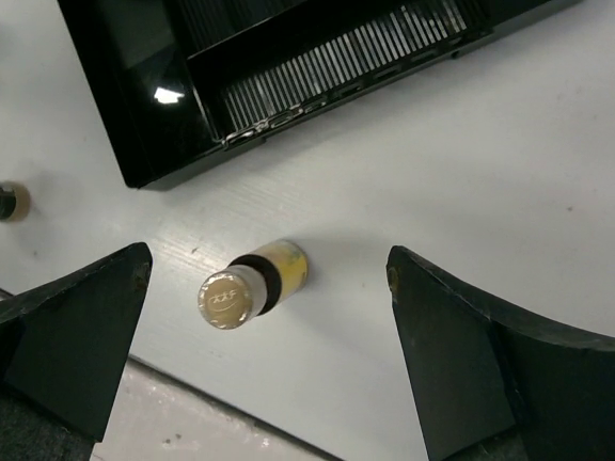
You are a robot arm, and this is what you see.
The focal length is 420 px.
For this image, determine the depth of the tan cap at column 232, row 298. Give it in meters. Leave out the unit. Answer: 0.200
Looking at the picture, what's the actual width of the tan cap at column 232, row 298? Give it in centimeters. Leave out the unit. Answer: 3.5
